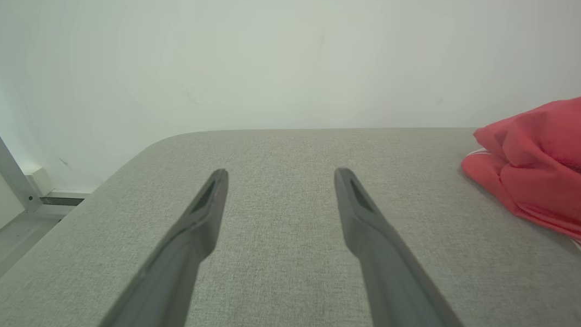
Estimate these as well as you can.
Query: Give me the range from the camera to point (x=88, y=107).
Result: 682 millimeters
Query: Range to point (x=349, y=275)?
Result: 216 millimeters
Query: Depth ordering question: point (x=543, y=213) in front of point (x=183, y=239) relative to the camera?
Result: no
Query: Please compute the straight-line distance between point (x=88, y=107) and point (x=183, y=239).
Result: 816 millimeters
